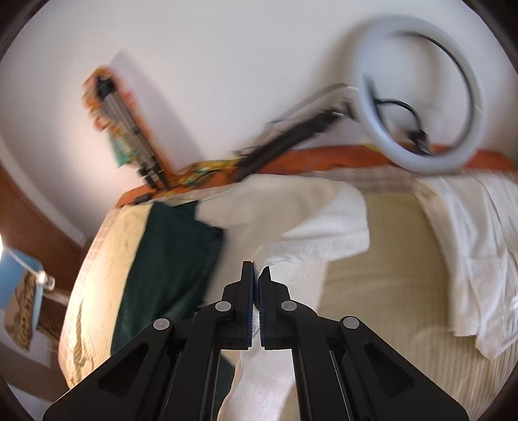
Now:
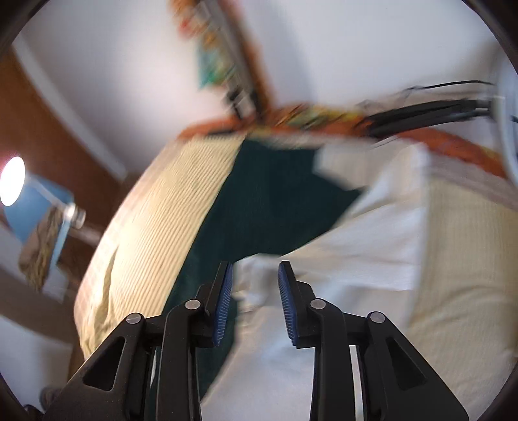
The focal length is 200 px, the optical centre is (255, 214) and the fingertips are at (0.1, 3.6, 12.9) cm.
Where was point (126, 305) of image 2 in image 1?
[93, 340]
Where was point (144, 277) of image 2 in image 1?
[101, 317]
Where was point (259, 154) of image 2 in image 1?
[162, 212]
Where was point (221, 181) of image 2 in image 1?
[139, 240]
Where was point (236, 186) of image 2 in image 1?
[147, 241]
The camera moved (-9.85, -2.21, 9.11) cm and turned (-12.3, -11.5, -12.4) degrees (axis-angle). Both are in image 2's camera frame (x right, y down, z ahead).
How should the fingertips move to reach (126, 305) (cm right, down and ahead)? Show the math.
Same point in image 1: (93, 340)
Lens distortion: too large to triangulate
Depth by eye: about 23.9 cm
Right of the camera: about -20.1 cm
Down from the camera: about 14.2 cm
From the fingertips = (right, down, depth) - fingertips = (-20.1, 14.2, 23.9) - (0.1, 3.6, 12.9) = (-20.2, 10.6, 11.0) cm
Would closing now pinch that exact spot? no
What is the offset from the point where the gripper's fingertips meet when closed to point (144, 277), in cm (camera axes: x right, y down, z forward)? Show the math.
Same point in image 1: (101, 317)
Lens distortion: too large to triangulate
Depth by eye: about 25.5 cm
Right of the camera: about -16.6 cm
Down from the camera: about 9.4 cm
From the fingertips = (right, down, depth) - fingertips = (-16.6, 9.4, 25.5) - (0.1, 3.6, 12.9) = (-16.7, 5.8, 12.6) cm
Would closing now pinch that exact spot? no
